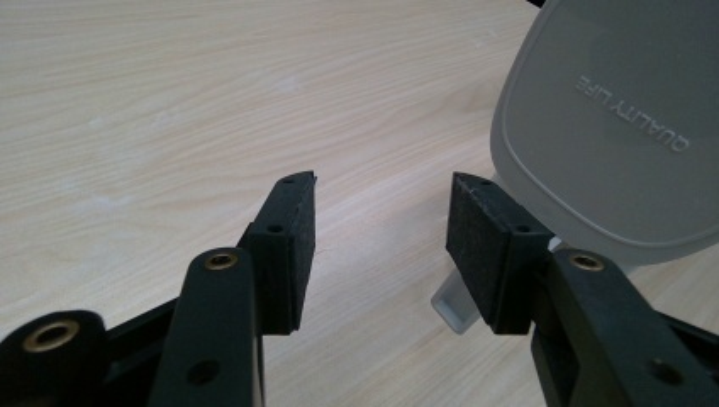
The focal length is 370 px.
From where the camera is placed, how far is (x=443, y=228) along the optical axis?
0.816ft

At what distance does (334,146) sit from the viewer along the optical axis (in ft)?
0.93

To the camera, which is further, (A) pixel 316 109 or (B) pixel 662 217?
(A) pixel 316 109

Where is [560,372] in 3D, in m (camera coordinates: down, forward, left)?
(0.031, 0.068, -0.037)

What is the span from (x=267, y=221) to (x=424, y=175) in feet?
0.68

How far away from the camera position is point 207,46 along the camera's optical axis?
344 mm

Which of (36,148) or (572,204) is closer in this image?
(572,204)

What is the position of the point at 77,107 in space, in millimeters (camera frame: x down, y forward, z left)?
(-71, 270, 209)

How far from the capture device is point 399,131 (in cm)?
30.7

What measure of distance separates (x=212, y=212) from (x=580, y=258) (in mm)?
207

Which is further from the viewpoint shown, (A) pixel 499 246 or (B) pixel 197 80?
(B) pixel 197 80

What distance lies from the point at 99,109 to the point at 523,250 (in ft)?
1.02

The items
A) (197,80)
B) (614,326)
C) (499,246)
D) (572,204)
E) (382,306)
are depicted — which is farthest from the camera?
(197,80)

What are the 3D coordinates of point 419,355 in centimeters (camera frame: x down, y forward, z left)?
(7.9, 19.3, -3.1)

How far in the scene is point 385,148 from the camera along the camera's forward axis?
0.29 metres

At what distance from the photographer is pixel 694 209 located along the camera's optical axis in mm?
97

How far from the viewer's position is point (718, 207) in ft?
0.30

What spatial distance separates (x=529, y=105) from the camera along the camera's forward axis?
12.0cm

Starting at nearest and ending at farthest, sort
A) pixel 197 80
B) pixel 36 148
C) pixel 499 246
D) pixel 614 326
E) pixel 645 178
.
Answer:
pixel 614 326 < pixel 499 246 < pixel 645 178 < pixel 36 148 < pixel 197 80

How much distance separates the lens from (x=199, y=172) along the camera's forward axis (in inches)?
9.76

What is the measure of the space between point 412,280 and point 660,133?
14.8cm

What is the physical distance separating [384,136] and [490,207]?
21.7 cm

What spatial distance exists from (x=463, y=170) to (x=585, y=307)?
0.773 ft
